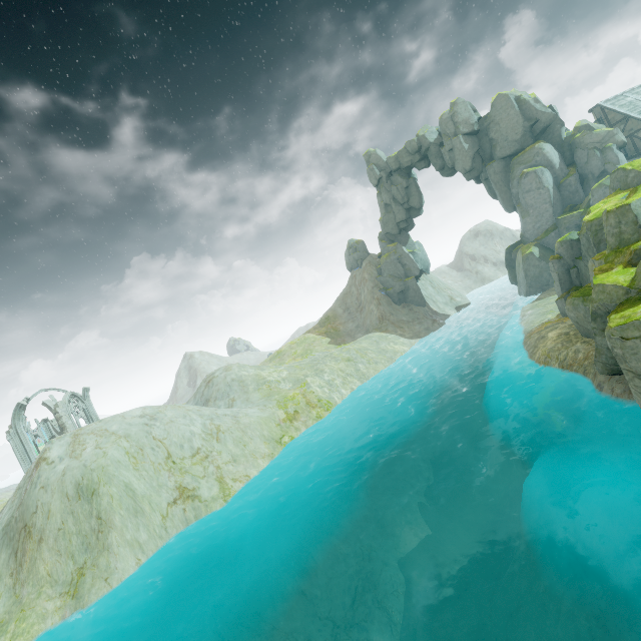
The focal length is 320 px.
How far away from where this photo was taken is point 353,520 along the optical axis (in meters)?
21.2

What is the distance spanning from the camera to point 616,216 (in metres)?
14.8

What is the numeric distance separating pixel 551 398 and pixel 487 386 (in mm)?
8945

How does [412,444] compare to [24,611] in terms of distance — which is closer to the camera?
[24,611]

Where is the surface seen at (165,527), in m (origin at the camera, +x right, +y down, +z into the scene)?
(-9.95, 13.30, 20.61)

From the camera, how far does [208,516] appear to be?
70.0 feet

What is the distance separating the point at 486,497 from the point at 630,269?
1752 centimetres

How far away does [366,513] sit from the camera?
70.8 feet

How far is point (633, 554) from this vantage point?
10594mm

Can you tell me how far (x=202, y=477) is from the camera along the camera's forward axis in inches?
913

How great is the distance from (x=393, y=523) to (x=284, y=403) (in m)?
14.5

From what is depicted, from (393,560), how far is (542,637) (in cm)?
803

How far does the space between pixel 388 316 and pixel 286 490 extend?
31954 mm

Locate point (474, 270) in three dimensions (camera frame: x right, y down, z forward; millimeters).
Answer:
(34927, -11263, 72812)

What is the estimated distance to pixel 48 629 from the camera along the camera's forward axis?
16.8 m

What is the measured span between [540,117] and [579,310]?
117ft

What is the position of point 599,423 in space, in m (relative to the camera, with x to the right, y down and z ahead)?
(12.47, 4.59, 14.33)

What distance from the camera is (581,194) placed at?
3872 centimetres

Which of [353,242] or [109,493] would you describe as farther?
[353,242]

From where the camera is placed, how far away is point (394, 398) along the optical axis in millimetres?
32969

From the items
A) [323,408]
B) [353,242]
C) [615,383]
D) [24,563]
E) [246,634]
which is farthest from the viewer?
[353,242]

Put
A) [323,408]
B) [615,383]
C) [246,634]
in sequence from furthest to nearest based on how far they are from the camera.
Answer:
1. [323,408]
2. [246,634]
3. [615,383]

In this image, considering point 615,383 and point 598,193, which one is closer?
point 615,383
